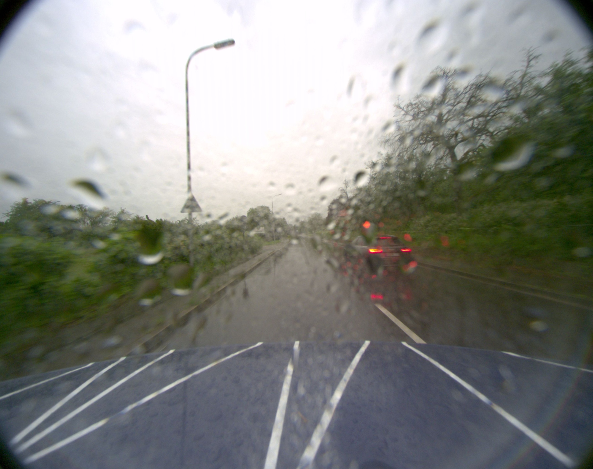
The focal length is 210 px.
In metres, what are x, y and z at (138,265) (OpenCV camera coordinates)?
(-4.06, 0.73, 5.31)

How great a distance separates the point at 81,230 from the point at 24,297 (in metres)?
64.8

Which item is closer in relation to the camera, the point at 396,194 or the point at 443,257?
the point at 443,257

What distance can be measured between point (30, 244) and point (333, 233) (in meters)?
59.7

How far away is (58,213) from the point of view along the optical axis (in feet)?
148

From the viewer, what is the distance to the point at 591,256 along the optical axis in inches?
212

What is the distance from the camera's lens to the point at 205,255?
934 centimetres

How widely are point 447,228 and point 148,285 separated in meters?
16.0

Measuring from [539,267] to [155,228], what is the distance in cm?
5576

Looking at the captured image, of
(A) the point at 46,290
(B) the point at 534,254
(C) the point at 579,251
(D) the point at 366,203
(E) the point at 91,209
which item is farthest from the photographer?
(E) the point at 91,209

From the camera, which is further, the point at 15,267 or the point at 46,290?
the point at 46,290

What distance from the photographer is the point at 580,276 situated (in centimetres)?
535

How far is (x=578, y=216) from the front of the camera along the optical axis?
28.5 ft

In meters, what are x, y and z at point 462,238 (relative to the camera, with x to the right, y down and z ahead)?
(8.20, 0.10, 10.36)

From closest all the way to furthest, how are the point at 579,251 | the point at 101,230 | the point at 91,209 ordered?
the point at 579,251 → the point at 101,230 → the point at 91,209

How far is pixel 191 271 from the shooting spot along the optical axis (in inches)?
290

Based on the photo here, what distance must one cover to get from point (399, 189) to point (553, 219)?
13139 mm

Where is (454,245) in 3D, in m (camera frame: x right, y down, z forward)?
(7.41, 0.41, 9.83)

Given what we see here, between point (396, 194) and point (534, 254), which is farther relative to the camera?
point (396, 194)

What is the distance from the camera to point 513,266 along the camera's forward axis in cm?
701

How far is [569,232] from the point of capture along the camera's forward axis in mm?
6946

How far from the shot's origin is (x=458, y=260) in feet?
30.4

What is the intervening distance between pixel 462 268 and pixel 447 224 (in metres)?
6.43
